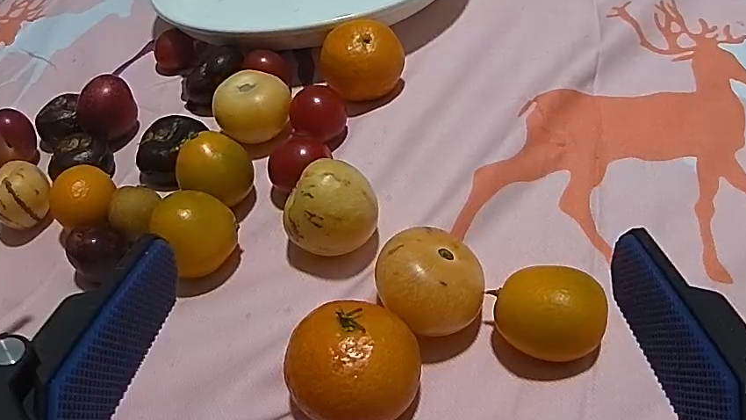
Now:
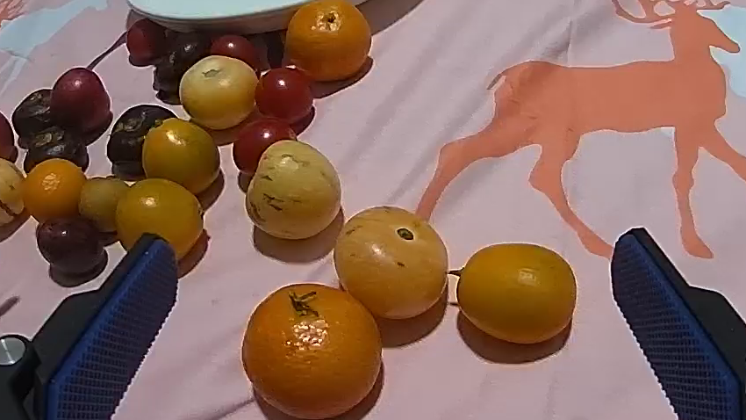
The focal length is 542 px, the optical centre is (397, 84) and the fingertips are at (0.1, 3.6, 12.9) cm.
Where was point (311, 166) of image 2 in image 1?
[351, 185]
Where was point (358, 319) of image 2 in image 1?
[401, 336]
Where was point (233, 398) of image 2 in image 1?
[269, 411]
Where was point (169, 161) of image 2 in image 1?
[204, 173]
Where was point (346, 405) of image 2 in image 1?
[385, 419]
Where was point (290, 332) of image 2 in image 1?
[337, 348]
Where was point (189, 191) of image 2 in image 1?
[224, 204]
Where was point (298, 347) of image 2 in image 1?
[345, 362]
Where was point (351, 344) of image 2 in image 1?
[394, 360]
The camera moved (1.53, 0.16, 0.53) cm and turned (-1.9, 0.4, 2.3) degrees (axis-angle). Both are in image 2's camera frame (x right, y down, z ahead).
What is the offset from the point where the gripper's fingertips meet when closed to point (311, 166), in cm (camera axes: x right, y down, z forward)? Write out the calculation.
In image 1: (351, 185)
Lens distortion: small
Without the rotation = (351, 185) rotated by (1.9, -0.4, -2.3) degrees = (351, 168)
Parallax in x = 351 - 311 = 40 px
Pixels from centre = 351 - 397 = -46 px
Depth = (focal length * move right - pixels from centre * move ahead) / parallax = (542 * 1.53 - (-46) * 0.53) / 40 = (829.26 - (-24.38)) / 40 = 853.64 / 40 = 21.3 cm
Right of the camera = (x - centre x) * depth / focal length = (311 - 397) * 21.3 / 542 = -3.4 cm
Down from the camera = (y - centre y) * depth / focal length = (166 - 84) * 21.3 / 542 = 3.2 cm
From the fingertips = (right, down, depth) - fingertips = (-3.4, 3.2, 21.3) - (0.1, 3.6, 12.9) = (-3.5, -0.4, 8.4) cm
Would closing now pinch that exact spot? no
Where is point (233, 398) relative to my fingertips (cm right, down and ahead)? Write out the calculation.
In image 1: (269, 411)
Lens distortion: too large to triangulate
Depth: about 16.0 cm
Right of the camera: about -5.8 cm
Down from the camera: about 11.0 cm
From the fingertips = (right, down, depth) - fingertips = (-5.8, 11.0, 16.0) - (0.1, 3.6, 12.9) = (-5.9, 7.4, 3.1) cm
Would closing now pinch that exact spot? no
